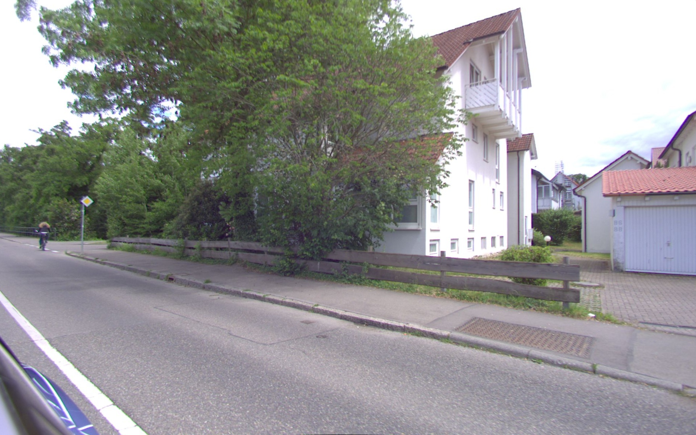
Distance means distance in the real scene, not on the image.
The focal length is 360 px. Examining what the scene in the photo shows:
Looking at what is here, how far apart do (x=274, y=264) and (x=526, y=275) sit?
7258mm

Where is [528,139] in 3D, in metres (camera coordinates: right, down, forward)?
(12.75, -5.15, 24.80)

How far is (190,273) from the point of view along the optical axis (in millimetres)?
10729

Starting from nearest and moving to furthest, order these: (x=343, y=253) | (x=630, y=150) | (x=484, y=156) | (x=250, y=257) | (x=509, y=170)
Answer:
(x=343, y=253) → (x=250, y=257) → (x=484, y=156) → (x=630, y=150) → (x=509, y=170)

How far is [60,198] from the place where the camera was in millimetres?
40748

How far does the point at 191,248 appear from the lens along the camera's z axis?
54.0 feet

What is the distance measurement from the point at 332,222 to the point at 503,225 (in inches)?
649

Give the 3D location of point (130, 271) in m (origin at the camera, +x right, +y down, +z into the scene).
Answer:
(-7.41, 1.87, 12.65)

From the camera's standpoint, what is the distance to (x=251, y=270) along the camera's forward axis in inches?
441

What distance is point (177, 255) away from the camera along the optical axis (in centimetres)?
1644

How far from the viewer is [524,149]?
944 inches

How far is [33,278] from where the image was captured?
1011 centimetres

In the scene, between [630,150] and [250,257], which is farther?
[630,150]

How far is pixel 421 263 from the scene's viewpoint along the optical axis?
25.4ft

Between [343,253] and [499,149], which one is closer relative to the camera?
[343,253]

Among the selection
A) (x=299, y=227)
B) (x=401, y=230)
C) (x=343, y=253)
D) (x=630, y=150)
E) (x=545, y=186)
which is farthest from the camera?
(x=545, y=186)

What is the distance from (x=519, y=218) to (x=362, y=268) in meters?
19.5

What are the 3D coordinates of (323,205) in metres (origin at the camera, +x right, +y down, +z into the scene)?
(-0.56, -0.30, 10.44)

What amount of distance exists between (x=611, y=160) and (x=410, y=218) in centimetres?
1639

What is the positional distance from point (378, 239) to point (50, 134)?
54098 millimetres

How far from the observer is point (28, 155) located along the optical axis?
45.8 meters

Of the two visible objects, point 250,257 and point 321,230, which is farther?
point 250,257

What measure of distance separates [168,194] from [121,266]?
826 centimetres
